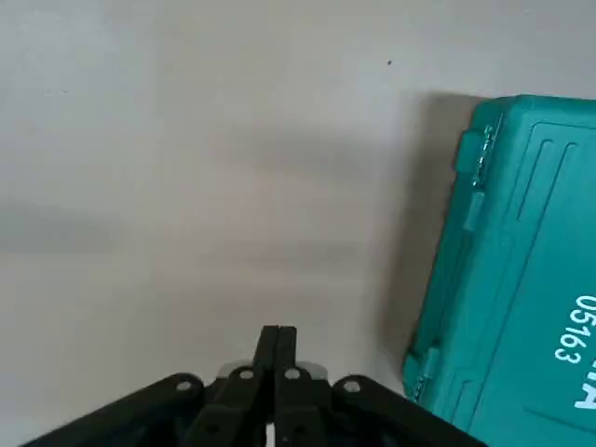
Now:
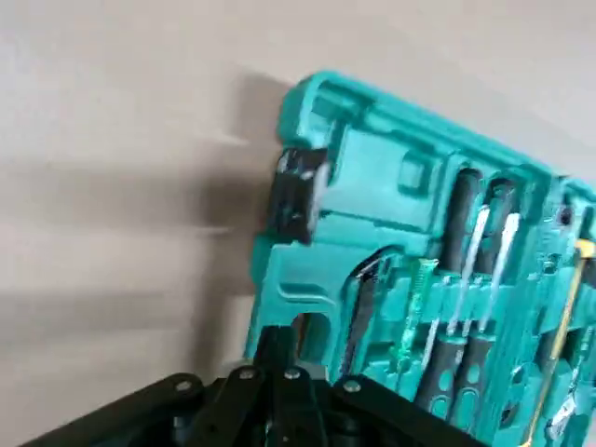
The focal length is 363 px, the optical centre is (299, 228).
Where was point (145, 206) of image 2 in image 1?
[127, 117]
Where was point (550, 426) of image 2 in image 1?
hidden
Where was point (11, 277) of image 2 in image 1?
[51, 160]
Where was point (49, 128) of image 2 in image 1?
[62, 64]
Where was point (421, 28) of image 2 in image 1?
out of view
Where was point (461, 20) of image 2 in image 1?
out of view
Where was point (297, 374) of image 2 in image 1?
on the gripper
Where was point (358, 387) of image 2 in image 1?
on the gripper
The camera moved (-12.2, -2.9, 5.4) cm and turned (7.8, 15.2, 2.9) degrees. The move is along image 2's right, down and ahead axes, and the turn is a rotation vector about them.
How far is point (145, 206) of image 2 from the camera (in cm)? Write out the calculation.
Same point in image 1: (127, 117)
Lens distortion: small
Without the rotation = (127, 117) rotated by (-7.8, -15.2, -2.9) degrees = (-8, 167)
Parallax in x = -8 − 145 = -153 px
Pixels from centre = -8 − 299 = -307 px
Depth = (focal length × move right − pixels from centre × move ahead) / parallax = (363 × (-12.2) − (-307) × 5.4) / (-153) = (-4428.6 − (-1657.8)) / (-153) = -2770.8 / (-153) = 18.1 cm
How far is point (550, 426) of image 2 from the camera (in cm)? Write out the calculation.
Same point in image 1: hidden, so can't triangulate
Depth by eye ≈ 41.1 cm
